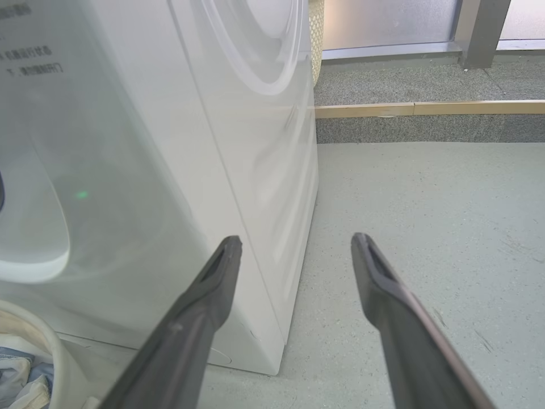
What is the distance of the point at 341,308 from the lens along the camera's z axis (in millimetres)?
474

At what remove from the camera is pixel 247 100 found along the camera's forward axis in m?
0.237

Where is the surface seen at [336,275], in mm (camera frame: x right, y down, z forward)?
(121, 134, 520)

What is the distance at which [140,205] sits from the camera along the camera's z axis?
16.2cm

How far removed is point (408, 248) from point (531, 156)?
479 mm

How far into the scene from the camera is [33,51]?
10.8cm

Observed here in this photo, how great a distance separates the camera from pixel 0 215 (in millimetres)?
261

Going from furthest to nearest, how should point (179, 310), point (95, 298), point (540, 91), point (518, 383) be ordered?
point (540, 91) > point (518, 383) > point (95, 298) > point (179, 310)

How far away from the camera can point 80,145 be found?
139mm

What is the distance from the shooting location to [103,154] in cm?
13.9

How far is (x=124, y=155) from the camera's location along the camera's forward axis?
0.137 meters

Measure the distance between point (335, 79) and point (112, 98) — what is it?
89.5 cm

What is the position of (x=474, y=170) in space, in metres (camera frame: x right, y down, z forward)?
(0.510, -0.086, 0.664)

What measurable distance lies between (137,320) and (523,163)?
889 mm

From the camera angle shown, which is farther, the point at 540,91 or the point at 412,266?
the point at 540,91

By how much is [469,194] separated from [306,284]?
44.1cm

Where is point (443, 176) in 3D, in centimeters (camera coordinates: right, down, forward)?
(42.6, -6.9, 66.5)

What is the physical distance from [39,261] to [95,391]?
15.0 centimetres

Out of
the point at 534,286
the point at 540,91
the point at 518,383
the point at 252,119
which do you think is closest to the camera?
the point at 252,119

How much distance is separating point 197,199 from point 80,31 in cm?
9.5

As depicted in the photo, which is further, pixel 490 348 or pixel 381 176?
pixel 381 176

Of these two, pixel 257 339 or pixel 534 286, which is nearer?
pixel 257 339

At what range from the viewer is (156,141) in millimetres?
136
